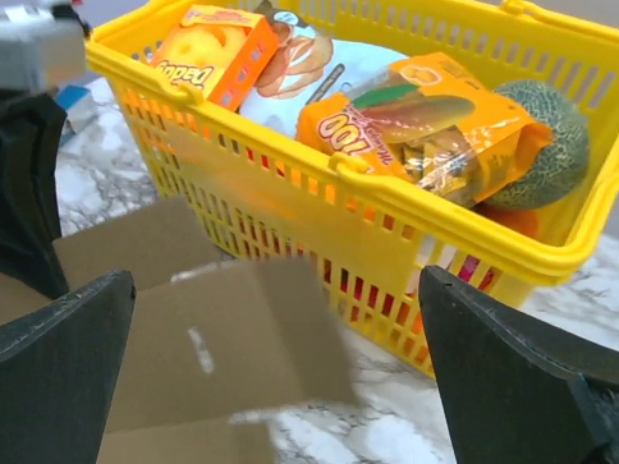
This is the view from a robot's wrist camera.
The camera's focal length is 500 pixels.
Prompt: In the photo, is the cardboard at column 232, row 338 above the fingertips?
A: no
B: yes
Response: A

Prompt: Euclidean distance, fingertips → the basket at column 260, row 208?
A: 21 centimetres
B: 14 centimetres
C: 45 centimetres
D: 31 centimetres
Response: D

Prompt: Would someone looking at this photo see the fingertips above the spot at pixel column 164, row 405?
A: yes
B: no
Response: A

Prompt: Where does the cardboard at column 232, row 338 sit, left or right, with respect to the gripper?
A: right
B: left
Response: B

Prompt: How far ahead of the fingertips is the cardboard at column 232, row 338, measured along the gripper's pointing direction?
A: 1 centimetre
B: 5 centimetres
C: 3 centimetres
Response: B

